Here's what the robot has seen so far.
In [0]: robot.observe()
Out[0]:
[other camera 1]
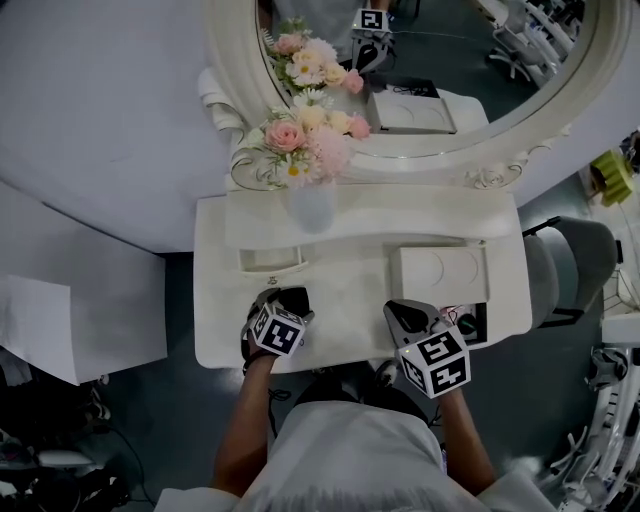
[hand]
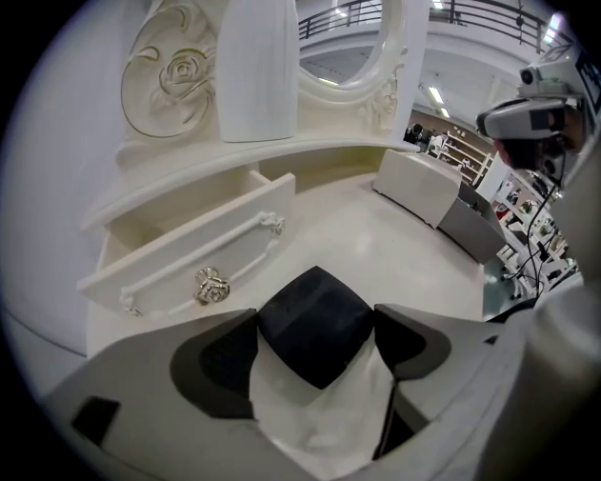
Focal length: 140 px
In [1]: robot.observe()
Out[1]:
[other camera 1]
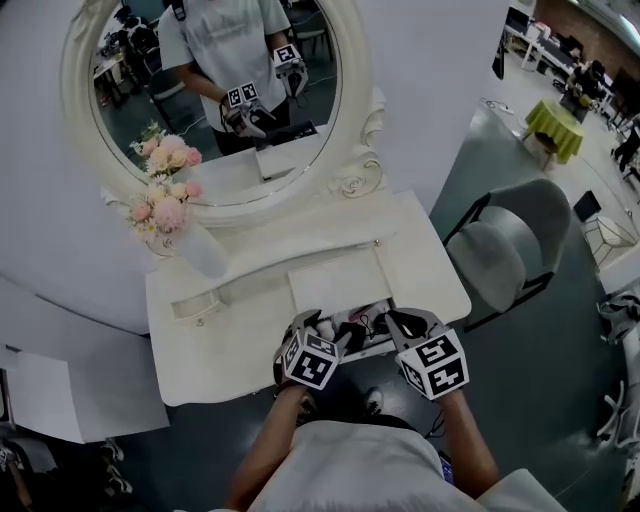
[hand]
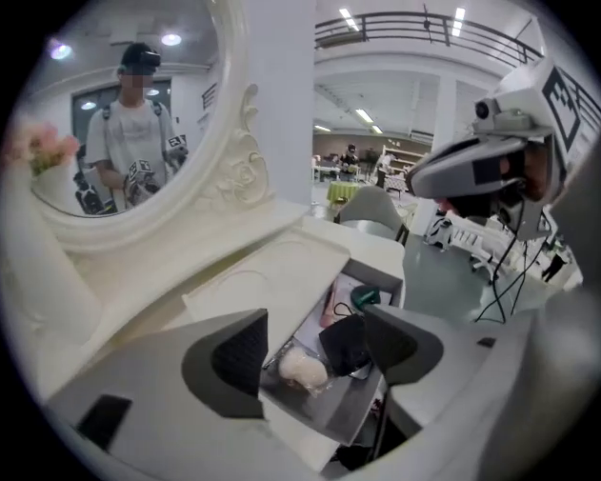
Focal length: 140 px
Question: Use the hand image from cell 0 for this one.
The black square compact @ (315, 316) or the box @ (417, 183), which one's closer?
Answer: the black square compact

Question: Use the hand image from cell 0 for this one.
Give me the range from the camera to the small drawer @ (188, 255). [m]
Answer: approx. 0.070 m

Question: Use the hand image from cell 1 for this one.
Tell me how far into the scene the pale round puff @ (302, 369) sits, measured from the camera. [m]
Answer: approx. 0.130 m

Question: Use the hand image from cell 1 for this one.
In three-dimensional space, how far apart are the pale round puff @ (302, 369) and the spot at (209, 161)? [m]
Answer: approx. 0.376 m

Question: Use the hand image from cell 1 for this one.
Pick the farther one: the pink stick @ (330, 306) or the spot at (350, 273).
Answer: the spot at (350, 273)

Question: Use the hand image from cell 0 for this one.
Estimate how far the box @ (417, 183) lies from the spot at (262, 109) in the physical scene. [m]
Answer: approx. 0.241 m

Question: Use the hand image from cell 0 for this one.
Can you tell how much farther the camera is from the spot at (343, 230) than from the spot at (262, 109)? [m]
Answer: approx. 0.068 m

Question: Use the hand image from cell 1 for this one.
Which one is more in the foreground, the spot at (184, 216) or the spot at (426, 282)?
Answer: the spot at (184, 216)

